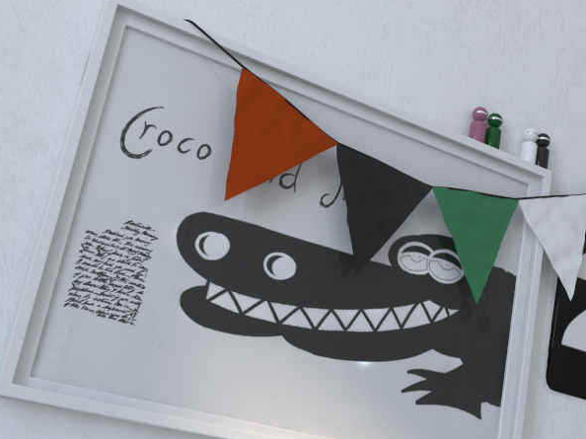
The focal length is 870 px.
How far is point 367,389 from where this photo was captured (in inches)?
44.8

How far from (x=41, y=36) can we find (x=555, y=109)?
800mm

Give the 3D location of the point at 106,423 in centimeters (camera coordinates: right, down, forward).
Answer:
(-21, 23, 101)

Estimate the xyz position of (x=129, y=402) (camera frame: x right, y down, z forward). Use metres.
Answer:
(-0.18, 0.21, 1.01)

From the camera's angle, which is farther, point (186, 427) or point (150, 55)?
point (150, 55)

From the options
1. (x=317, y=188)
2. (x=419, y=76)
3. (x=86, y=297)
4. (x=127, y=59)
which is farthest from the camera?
(x=419, y=76)

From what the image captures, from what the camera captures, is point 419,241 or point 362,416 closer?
point 362,416

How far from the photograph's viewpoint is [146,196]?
3.48 feet

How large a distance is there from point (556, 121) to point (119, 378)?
0.81 meters

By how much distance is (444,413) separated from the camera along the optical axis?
1180 millimetres

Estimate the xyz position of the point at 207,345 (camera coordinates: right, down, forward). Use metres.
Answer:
(-0.10, 0.15, 1.06)

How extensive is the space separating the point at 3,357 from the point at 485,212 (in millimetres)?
678

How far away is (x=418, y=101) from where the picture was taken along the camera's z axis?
4.24 ft

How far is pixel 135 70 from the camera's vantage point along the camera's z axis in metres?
1.09

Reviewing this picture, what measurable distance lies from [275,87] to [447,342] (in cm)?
42

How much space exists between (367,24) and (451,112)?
0.60 ft

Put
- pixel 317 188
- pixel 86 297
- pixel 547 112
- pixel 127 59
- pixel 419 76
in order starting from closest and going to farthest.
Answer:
pixel 86 297, pixel 127 59, pixel 317 188, pixel 419 76, pixel 547 112

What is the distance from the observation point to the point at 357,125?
1.21 metres

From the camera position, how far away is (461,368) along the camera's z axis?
1205 millimetres

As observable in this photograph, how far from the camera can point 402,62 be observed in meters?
1.29

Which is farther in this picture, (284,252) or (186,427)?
(284,252)

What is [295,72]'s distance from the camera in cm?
118

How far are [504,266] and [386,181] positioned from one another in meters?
0.24
